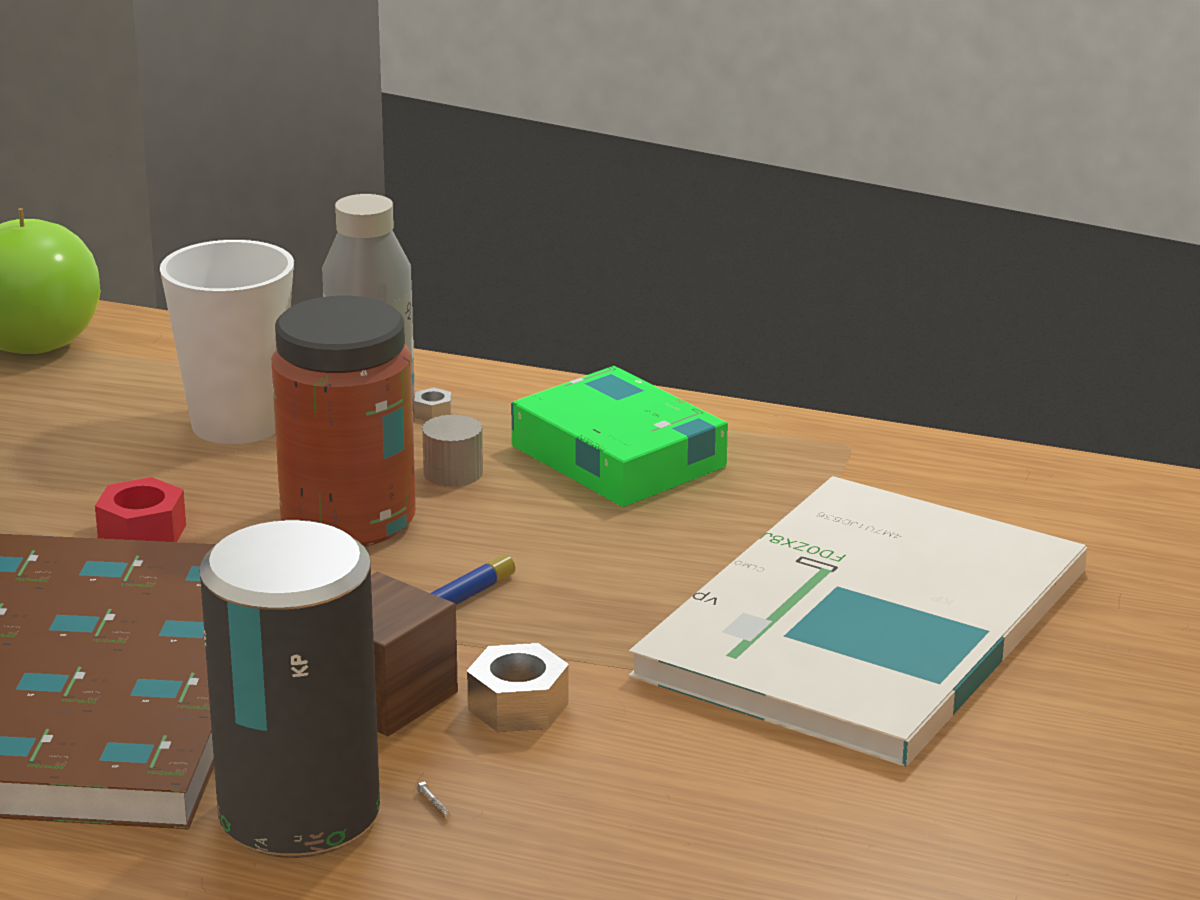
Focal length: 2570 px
Q1. How far from the camera would you say the can at (291, 687) is?
A. 0.99 meters
B. 0.61 meters
A1. A

Q2. How distant is the nut at (141, 511) from pixel (478, 27)?
A. 3.23 meters
B. 2.07 meters
A2. A

Q3. Give me the depth of the cap at (452, 450).
A. 1.30 meters
B. 2.53 meters
C. 4.90 meters
D. 9.51 meters
A3. A

Q4. Depth of pixel (1034, 293) from the viewer?
A. 1.64 meters
B. 3.74 meters
C. 2.48 meters
D. 5.65 meters
A4. B

